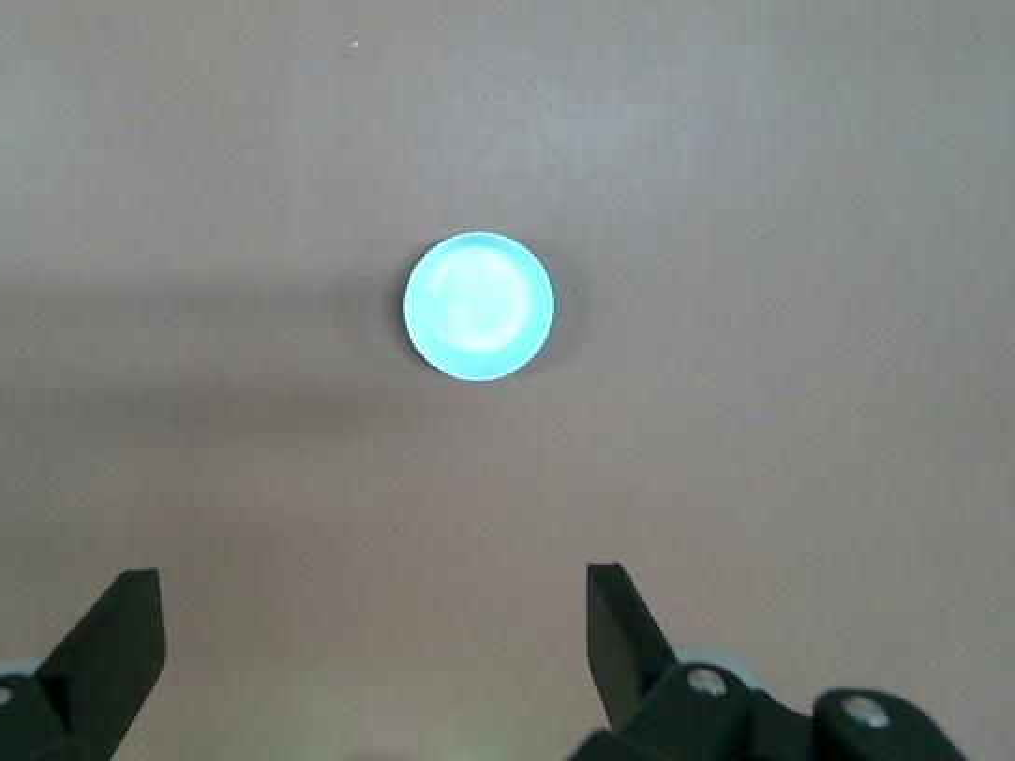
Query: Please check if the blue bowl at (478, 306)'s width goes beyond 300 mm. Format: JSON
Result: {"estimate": false}
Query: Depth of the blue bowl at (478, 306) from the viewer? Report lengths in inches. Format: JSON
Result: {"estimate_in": 24.5}
